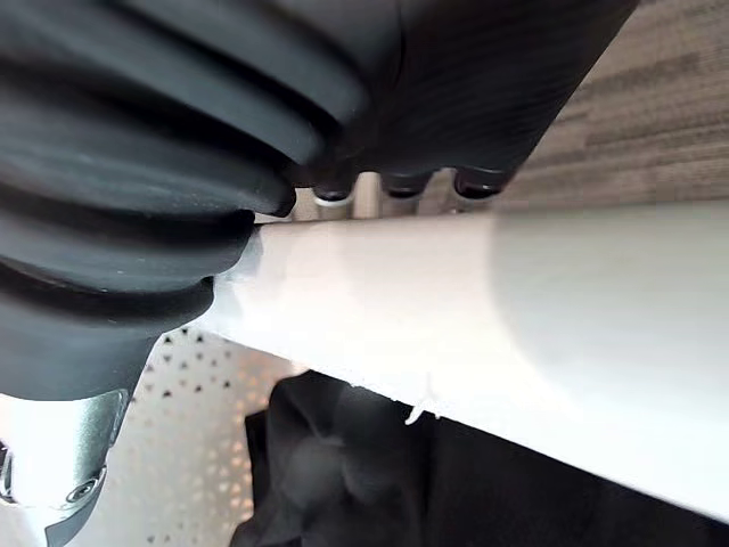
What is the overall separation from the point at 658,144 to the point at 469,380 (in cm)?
57.8

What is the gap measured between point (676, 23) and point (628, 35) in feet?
0.17

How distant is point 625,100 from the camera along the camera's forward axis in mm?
453

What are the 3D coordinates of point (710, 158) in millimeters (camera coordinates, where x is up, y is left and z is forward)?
(155, -430, 407)

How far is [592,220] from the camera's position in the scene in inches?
1.51

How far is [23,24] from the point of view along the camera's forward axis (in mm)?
34

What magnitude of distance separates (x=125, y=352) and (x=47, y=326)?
0.71 inches

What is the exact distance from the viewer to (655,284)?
0.03m

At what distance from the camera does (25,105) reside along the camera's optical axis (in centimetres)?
3.1

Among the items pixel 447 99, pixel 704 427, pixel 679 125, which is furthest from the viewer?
pixel 679 125

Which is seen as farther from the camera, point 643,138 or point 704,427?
point 643,138

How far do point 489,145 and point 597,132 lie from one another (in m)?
0.55

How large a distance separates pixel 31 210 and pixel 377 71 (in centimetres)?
4.2

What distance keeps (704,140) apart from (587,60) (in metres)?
0.55

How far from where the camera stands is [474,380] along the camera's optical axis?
0.135 ft

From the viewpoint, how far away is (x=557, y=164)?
1.654ft

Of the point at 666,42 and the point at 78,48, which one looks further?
the point at 666,42

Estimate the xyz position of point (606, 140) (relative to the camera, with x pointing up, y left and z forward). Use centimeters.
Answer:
(20.0, -34.3, 46.8)

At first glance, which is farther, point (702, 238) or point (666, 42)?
point (666, 42)

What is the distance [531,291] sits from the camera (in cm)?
3.8

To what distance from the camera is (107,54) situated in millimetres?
31

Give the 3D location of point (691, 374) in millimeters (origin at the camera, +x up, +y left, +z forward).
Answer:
(-8, -30, 30)

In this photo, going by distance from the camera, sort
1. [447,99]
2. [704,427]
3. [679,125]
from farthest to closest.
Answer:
[679,125] > [447,99] > [704,427]
